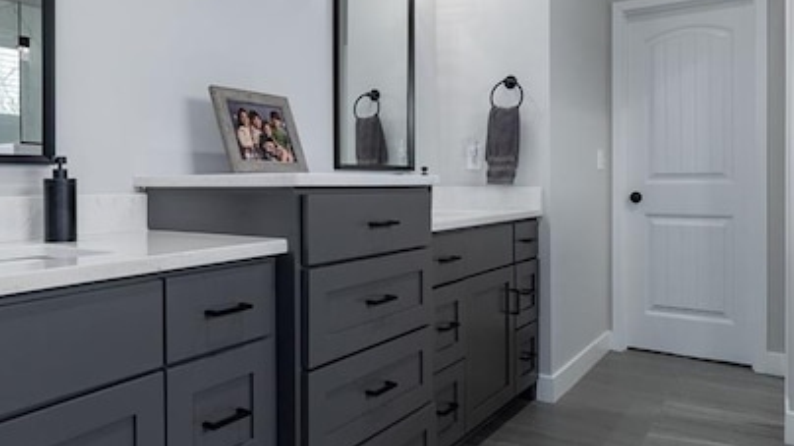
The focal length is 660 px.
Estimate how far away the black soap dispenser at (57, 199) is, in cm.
160.2
